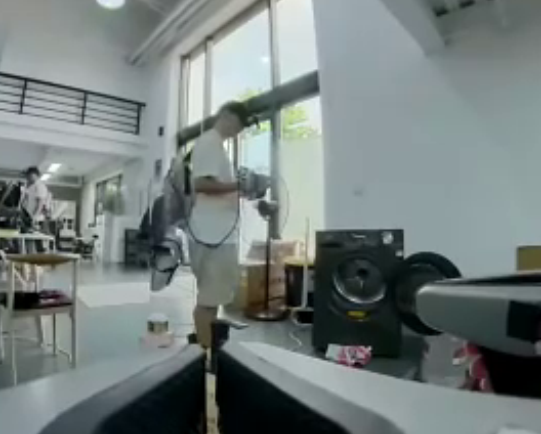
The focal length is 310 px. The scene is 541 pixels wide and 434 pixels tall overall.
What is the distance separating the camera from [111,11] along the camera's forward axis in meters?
4.552

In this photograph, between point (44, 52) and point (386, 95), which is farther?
point (44, 52)

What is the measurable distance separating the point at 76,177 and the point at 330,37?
194.39 inches

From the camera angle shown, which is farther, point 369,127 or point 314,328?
point 369,127

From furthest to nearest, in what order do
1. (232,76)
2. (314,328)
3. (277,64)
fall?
1. (232,76)
2. (277,64)
3. (314,328)

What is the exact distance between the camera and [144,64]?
211.59 inches

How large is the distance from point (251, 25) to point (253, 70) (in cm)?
79.6

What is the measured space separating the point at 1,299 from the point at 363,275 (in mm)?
2095

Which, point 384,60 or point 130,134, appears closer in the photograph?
point 384,60

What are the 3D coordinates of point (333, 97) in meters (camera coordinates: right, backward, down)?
(0.641, -2.941, -1.168)

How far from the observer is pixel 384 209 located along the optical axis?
104.27 inches

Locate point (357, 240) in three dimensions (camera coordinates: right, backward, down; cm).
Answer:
(57.0, -204.5, 15.7)

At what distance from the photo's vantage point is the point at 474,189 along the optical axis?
218.2cm

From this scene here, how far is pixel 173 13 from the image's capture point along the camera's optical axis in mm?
4214

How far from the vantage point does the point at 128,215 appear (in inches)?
204.96

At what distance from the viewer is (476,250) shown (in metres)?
2.176

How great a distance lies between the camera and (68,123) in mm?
4452

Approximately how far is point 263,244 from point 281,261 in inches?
11.02

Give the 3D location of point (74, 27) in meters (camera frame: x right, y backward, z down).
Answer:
(-3.452, -4.276, -3.449)

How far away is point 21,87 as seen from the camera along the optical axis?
3846 mm

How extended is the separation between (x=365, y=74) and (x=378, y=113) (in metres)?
0.405

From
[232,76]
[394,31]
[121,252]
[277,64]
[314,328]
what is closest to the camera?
[314,328]

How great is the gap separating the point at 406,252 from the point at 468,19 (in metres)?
1.954
